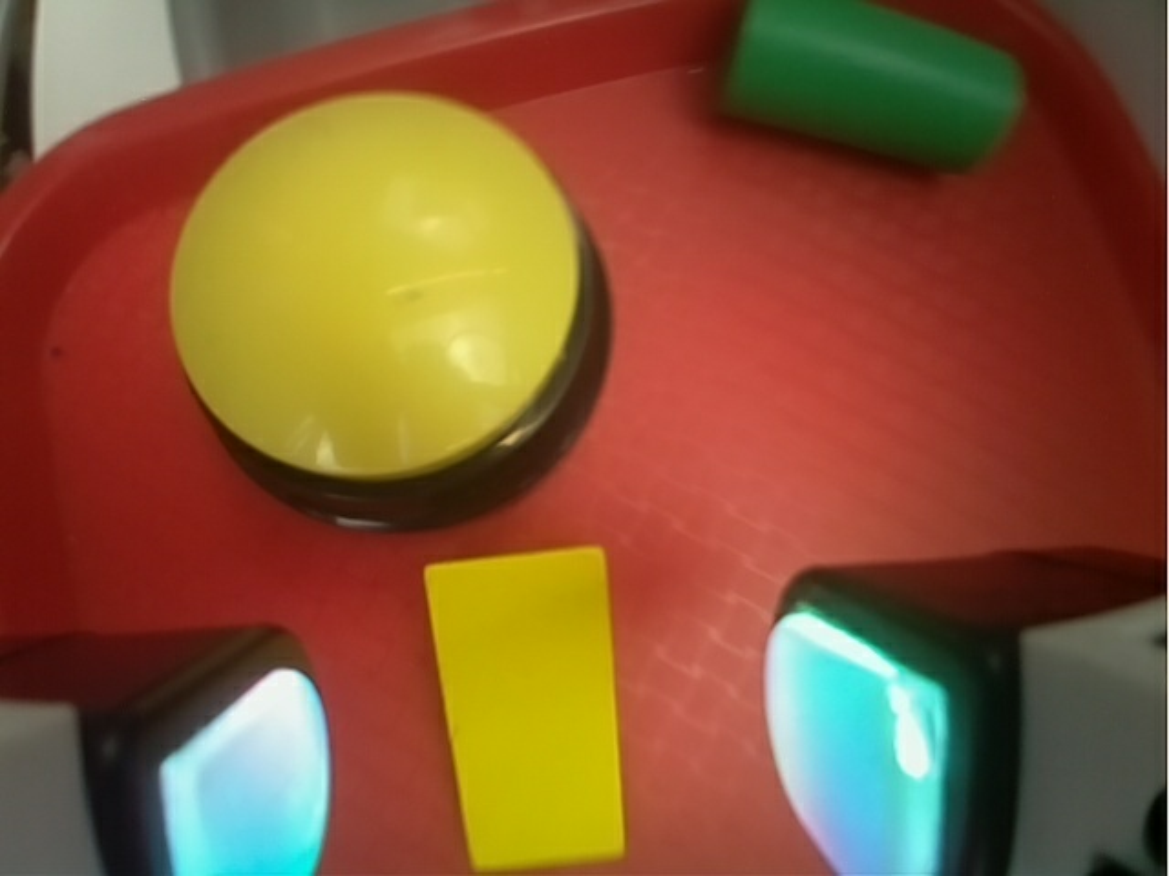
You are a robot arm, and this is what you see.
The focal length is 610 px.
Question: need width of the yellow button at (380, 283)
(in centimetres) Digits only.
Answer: 6.8

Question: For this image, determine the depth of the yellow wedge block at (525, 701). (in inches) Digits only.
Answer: 4.1

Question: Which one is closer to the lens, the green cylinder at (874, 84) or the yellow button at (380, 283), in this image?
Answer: yellow button

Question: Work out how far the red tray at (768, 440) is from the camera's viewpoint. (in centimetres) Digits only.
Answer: 13.0

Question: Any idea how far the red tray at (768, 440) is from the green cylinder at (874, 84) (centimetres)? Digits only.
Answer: 7.8

